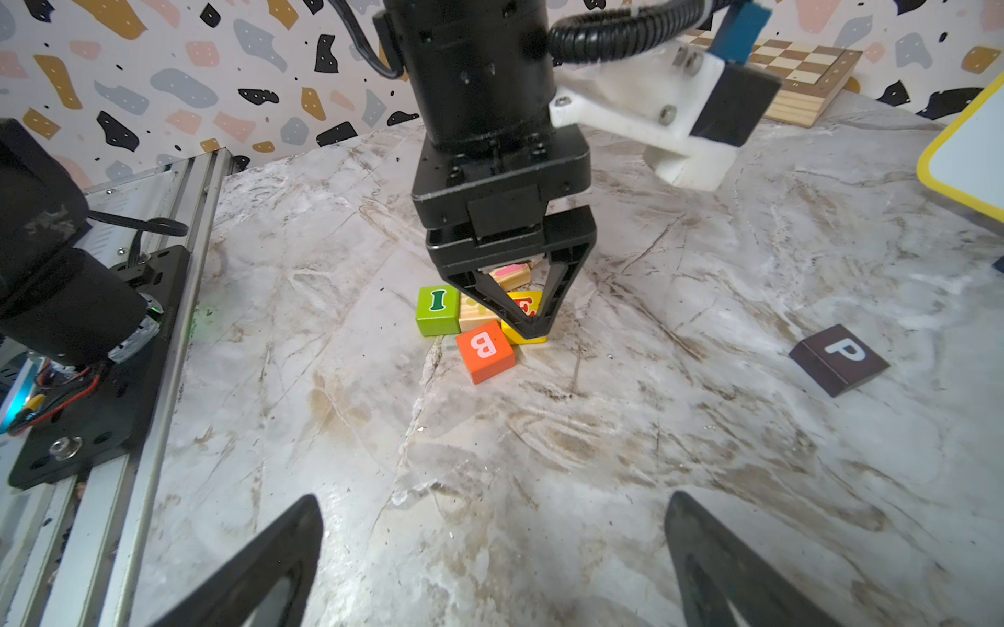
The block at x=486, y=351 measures 3 cm across.
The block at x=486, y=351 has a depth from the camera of 22 cm.
